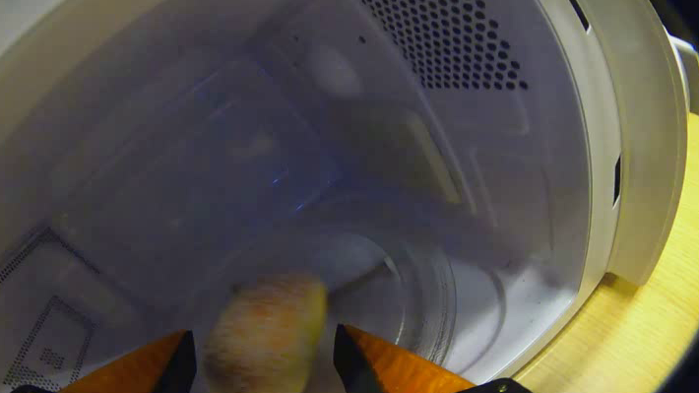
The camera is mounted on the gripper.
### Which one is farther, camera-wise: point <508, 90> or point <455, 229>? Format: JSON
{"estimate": "point <455, 229>"}

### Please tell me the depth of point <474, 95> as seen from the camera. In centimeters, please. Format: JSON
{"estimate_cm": 10.4}

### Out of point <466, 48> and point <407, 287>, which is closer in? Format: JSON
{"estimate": "point <466, 48>"}

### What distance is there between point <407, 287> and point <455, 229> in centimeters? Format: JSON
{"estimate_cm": 5.1}

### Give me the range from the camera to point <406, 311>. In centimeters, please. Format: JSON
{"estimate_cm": 17.2}

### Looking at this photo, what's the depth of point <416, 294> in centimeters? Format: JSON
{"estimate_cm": 17.9}

